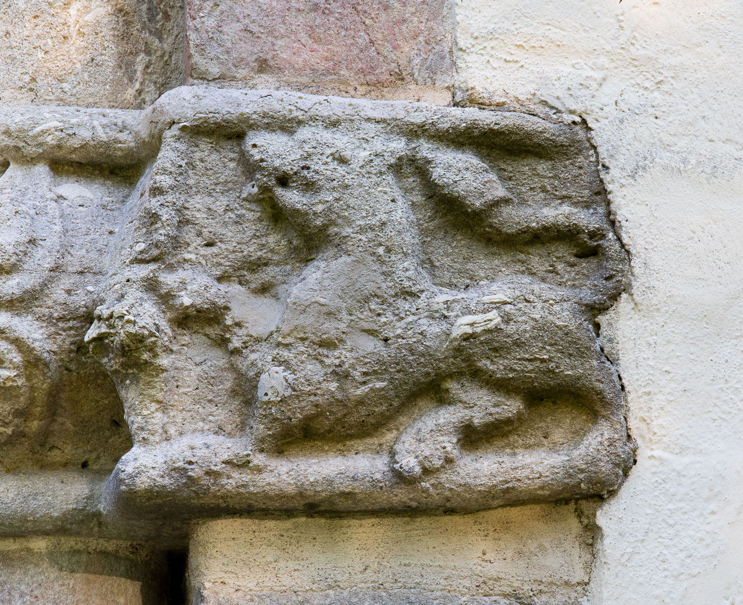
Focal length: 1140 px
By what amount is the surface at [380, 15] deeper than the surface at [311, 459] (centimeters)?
Depth difference is 11.5 centimetres.
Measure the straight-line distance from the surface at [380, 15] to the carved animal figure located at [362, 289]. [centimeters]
approx 22.9 centimetres
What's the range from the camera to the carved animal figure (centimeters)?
The camera is 76.0 centimetres from the carved animal figure.
